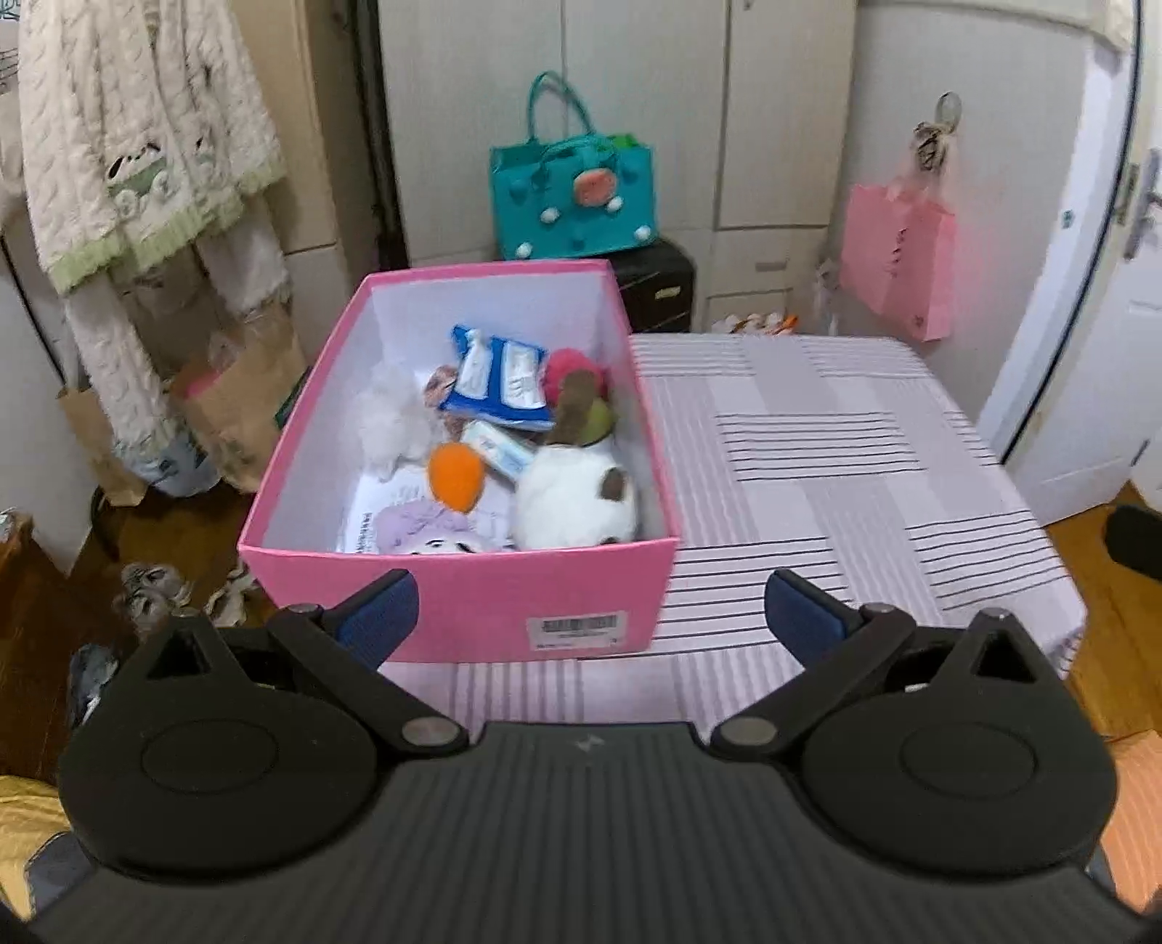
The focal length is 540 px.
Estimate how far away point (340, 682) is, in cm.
6.7
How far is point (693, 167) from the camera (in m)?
1.04
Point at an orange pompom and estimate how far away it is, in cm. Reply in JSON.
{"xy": [454, 467], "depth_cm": 35.2}
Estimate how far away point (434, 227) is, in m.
0.99
